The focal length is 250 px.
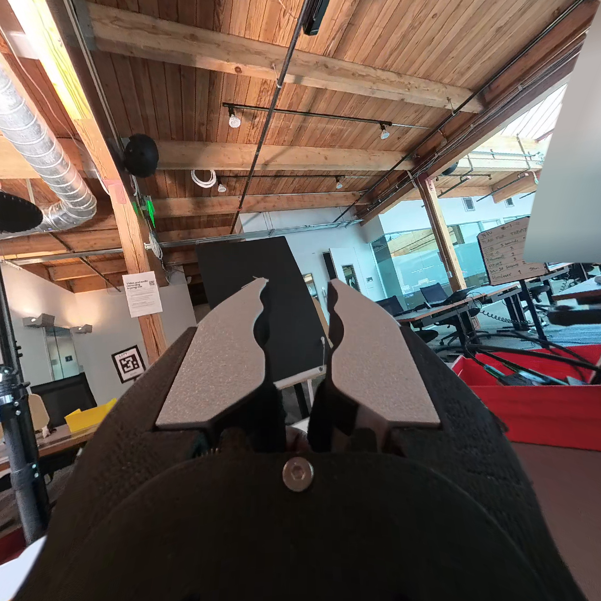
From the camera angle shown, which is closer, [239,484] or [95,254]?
[239,484]

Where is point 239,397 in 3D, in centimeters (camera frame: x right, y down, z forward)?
(-1.6, 2.6, 6.8)

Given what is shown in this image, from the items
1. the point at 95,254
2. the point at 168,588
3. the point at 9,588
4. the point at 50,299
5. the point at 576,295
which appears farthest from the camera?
the point at 50,299

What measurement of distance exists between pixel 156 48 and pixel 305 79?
124.1 cm

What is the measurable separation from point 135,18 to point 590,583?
312.3 cm

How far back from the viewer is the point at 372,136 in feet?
12.876

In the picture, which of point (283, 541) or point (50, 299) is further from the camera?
point (50, 299)

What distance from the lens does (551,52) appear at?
294.6 cm

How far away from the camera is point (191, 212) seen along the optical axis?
4.169 m

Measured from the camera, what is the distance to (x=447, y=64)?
9.800 feet

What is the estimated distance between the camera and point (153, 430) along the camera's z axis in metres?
0.061

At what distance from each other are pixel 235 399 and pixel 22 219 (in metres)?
1.895

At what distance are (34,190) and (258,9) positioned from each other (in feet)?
9.850

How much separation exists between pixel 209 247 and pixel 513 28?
14.082 ft

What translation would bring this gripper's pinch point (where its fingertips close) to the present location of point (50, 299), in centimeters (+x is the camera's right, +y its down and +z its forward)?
(-479.7, -1.7, 470.2)

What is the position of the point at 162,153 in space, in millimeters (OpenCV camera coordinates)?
(-1597, -1706, 2920)

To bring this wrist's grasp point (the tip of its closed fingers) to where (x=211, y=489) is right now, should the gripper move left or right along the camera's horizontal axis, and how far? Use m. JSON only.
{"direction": "left", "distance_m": 0.016}

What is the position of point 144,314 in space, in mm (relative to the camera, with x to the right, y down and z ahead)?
(-1570, 143, 2532)

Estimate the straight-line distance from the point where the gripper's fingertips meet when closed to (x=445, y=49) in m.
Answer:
4.143

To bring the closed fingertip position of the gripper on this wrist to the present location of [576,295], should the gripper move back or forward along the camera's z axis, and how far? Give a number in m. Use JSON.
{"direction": "forward", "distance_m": 1.259}

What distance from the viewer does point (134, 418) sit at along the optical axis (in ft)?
0.208

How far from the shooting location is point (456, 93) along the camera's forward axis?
3.338 metres

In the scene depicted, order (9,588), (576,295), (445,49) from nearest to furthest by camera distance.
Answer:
(9,588) → (576,295) → (445,49)

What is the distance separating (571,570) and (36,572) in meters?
0.417

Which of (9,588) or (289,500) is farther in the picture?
(9,588)

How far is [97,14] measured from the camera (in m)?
1.707

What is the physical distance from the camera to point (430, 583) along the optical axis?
37 mm
